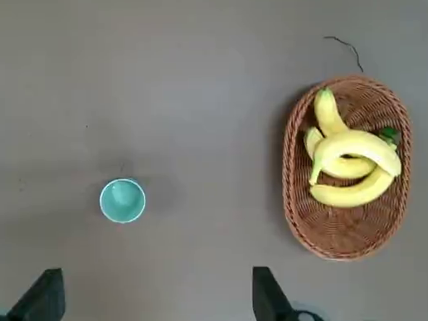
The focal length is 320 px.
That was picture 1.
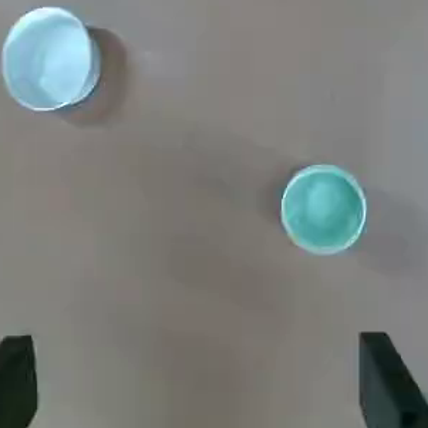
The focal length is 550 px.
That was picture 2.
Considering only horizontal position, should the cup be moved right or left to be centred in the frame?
Left.
